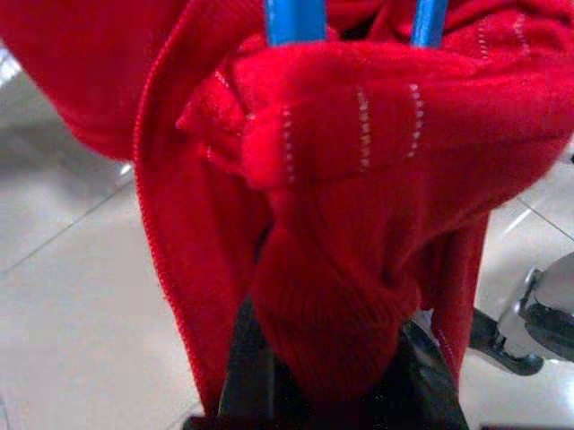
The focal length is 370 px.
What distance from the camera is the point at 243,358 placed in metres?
0.062

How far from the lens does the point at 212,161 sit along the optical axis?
90 mm

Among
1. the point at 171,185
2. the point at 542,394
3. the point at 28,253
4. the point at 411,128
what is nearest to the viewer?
the point at 411,128

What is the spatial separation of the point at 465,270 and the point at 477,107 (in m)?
0.052

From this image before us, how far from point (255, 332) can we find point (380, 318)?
0.93 inches

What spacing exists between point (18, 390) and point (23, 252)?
1.015 ft

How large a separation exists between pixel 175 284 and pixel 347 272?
0.186 feet

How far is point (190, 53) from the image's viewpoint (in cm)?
7.8

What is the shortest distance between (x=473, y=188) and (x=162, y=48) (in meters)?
0.073

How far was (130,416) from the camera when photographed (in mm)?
686

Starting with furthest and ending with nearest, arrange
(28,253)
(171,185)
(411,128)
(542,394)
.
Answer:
(28,253) → (542,394) → (171,185) → (411,128)

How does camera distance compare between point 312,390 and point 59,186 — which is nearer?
point 312,390

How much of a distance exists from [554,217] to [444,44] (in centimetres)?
81.2

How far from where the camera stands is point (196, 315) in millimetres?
97

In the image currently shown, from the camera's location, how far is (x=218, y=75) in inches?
3.14

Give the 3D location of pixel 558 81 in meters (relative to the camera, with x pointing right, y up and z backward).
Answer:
(0.047, 0.024, -0.062)

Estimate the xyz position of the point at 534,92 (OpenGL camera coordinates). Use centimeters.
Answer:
(4.0, 2.1, -5.9)

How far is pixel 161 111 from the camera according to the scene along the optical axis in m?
0.084

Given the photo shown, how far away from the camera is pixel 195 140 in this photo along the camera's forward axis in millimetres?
88

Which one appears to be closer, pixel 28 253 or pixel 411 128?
pixel 411 128

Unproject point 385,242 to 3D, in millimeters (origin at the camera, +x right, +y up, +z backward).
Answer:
(15, -4, -58)

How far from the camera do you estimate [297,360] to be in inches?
2.26

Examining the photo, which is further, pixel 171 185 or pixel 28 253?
pixel 28 253
